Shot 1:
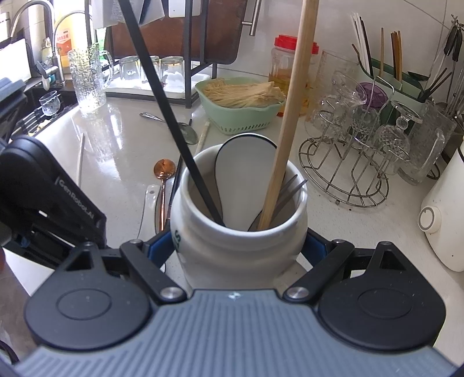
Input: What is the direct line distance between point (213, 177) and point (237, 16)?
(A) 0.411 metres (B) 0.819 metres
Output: A
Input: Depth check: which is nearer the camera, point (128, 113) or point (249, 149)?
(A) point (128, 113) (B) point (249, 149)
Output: B
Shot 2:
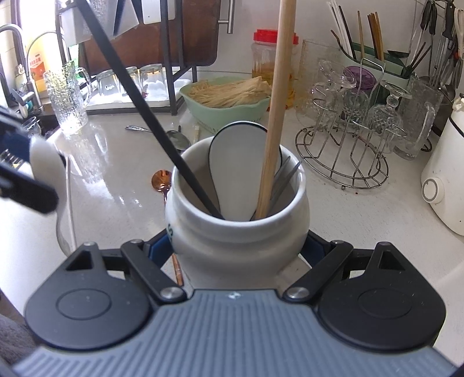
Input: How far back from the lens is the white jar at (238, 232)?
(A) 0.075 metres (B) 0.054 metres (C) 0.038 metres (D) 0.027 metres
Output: A
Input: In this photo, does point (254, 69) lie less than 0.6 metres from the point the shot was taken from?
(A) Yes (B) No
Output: A
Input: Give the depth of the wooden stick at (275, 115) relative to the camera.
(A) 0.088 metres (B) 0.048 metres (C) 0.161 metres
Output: A
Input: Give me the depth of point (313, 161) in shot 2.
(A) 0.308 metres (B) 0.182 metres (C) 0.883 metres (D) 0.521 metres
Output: A
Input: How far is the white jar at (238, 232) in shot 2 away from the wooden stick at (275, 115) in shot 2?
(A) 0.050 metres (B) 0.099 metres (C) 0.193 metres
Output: A
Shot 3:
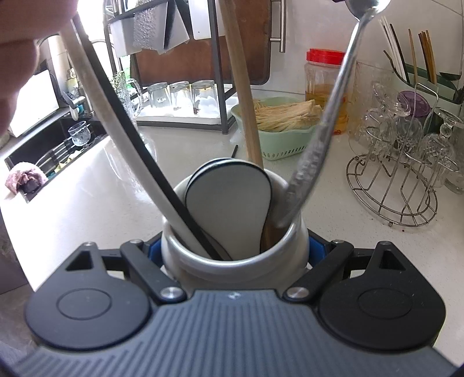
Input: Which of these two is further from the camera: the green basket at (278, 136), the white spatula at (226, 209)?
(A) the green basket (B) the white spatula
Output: A
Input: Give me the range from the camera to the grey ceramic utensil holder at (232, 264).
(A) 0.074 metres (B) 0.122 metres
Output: A
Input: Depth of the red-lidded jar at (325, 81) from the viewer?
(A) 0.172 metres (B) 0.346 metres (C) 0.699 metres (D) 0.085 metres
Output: B
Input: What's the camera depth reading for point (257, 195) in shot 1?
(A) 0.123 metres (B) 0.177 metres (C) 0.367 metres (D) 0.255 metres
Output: A
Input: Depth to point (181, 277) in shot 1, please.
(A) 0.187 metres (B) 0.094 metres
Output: A
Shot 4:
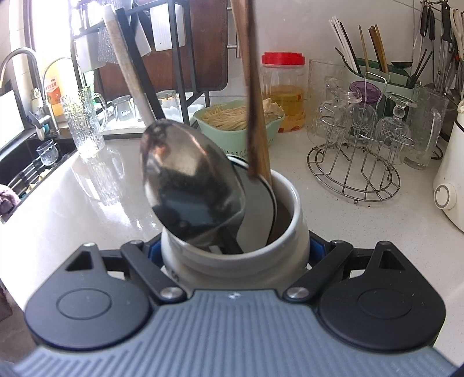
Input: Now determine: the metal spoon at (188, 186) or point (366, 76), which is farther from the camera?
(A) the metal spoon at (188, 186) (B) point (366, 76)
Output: B
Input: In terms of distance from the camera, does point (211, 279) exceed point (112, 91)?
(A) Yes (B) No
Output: B
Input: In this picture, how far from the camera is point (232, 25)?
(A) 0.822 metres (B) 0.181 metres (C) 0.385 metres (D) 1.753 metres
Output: C
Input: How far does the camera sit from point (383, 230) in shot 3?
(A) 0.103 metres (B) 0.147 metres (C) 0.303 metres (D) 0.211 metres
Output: D
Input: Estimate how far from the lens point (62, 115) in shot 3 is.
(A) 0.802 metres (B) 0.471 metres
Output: A
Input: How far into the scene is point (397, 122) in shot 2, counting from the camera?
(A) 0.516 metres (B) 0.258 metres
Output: B
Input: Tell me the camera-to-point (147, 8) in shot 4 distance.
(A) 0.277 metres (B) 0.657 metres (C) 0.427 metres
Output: A
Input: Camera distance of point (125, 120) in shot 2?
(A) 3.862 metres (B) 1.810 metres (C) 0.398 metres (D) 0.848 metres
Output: C
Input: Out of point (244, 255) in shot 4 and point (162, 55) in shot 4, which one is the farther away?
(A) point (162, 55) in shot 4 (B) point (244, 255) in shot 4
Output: A
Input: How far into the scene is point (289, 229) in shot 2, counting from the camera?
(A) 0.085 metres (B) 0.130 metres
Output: A
